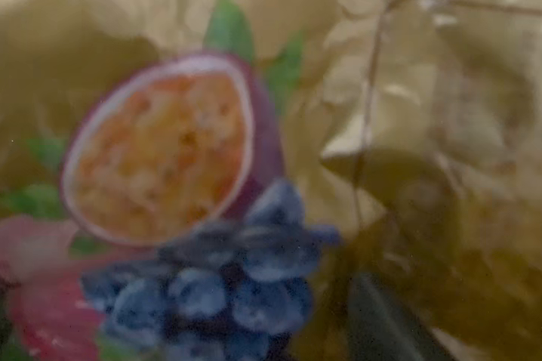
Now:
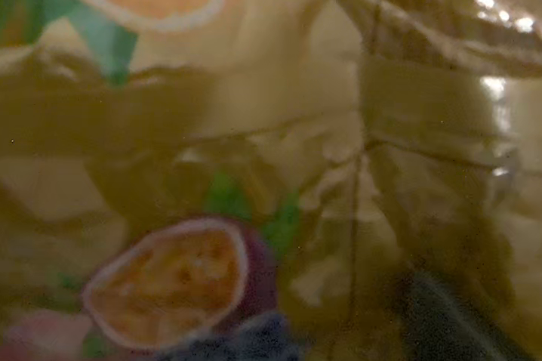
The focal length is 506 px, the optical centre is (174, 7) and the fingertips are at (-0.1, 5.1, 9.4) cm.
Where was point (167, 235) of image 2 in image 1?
[165, 75]
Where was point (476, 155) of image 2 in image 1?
out of view
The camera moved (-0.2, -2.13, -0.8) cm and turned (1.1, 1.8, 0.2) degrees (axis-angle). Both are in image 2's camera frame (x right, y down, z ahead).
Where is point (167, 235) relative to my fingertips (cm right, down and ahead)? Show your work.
In image 1: (165, 75)
Lens distortion: small
Without the rotation = (165, 75) rotated by (-1.1, -1.8, -0.2) degrees = (149, 85)
Parallax in y = 85 - 235 = -150 px
Pixels from centre = 85 - 7 = 78 px
Depth = (focal length * move down - pixels from centre * move ahead) / parallax = (506 * (-2.13) - 78 * (-0.8)) / (-150) = (-1077.78 - (-62.4)) / (-150) = -1015.38 / (-150) = 6.8 cm
Right of the camera ~ -0.1 cm
Down from the camera ~ 2.9 cm
Offset = (right, down, depth) - fingertips = (-0.1, 2.9, 6.8) - (-0.1, 5.1, 9.4) = (0.0, -2.2, -2.6) cm
Is that point where the fingertips would close? no
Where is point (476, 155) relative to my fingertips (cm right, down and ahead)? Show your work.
In image 1: out of view, so can't triangulate
Depth ~ 8.1 cm
Right of the camera ~ 4.8 cm
Down from the camera ~ 2.2 cm
Offset = (right, down, depth) - fingertips = (4.8, 2.2, 8.1) - (-0.1, 5.1, 9.4) = (4.9, -2.9, -1.3) cm
Is that point where the fingertips would close? no
